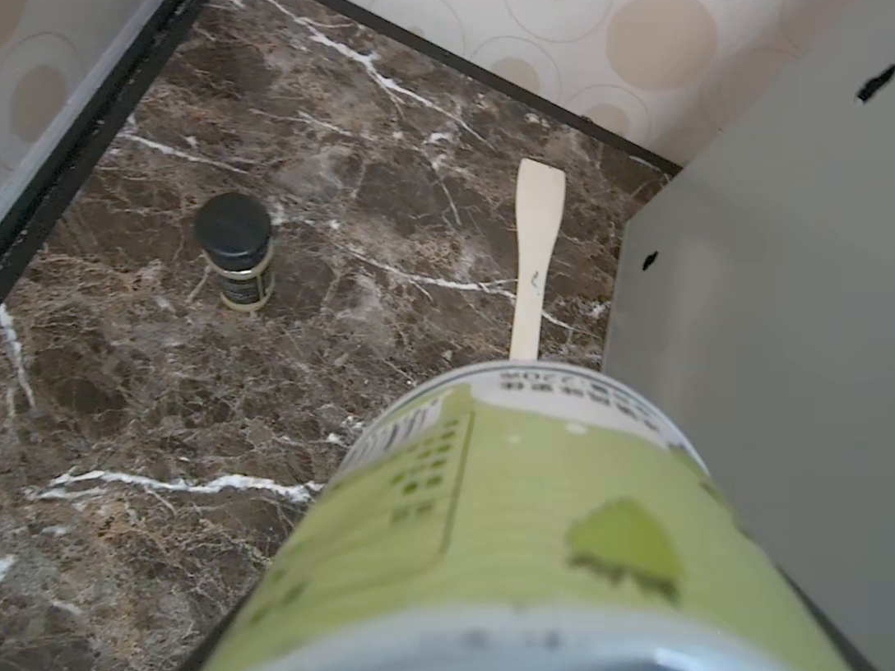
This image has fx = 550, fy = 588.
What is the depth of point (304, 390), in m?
0.41
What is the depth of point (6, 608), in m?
0.31
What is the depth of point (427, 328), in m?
0.46
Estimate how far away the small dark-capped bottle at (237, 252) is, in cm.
31.3
